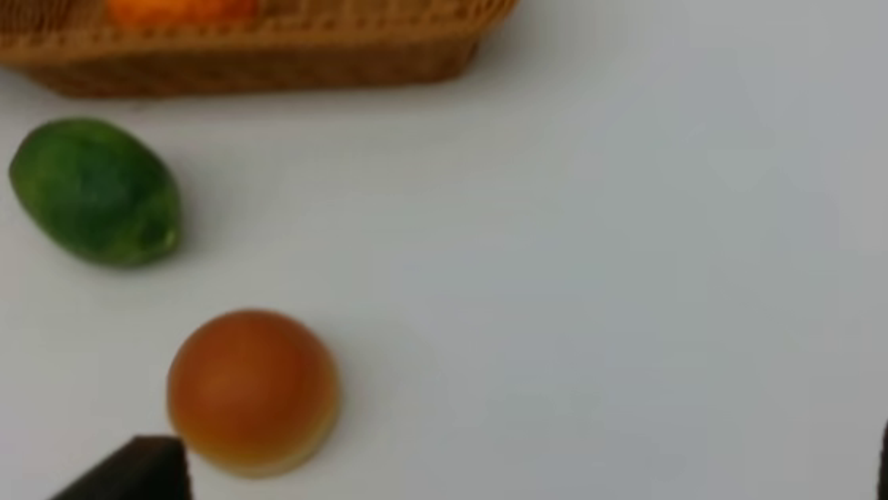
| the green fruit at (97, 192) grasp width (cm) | 6 |
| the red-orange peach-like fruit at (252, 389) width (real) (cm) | 7 |
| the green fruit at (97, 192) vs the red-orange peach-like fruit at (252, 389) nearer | red-orange peach-like fruit |
